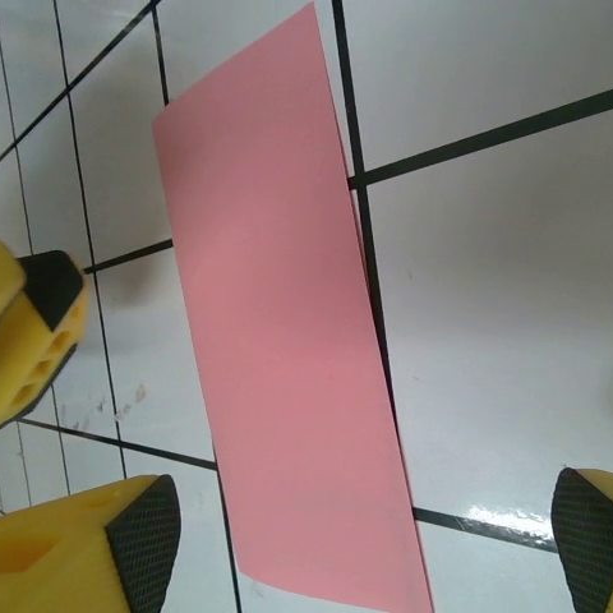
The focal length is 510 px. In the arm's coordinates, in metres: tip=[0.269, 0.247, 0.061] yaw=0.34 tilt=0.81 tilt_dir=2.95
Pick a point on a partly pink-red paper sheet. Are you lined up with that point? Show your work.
Partly pink-red paper sheet: pixel (248, 143)
Spot straight below the gripper: (494, 430)
Offset right in the picture ≈ -0.094 m
Offset up in the picture ≈ 0.087 m
Picture right, in the arm's axes = (cos(yaw), sin(yaw)) = (cos(0.34), sin(0.34)) = (0.943, 0.333)
Picture up, in the arm's axes = (-sin(yaw), cos(yaw)) = (-0.333, 0.943)
Move = offset right · picture right + offset up · picture up = -0.094 · (0.943, 0.333) + 0.087 · (-0.333, 0.943) = (-0.118, 0.051) m
New position = tip + move = (0.269, 0.247) + (-0.118, 0.051) = (0.151, 0.298) m
Length of the move = √((-0.118)² + 0.051²) = 0.129 m
Lined up (within 0.02 m)? 0.129 ≥ 0.02, so no
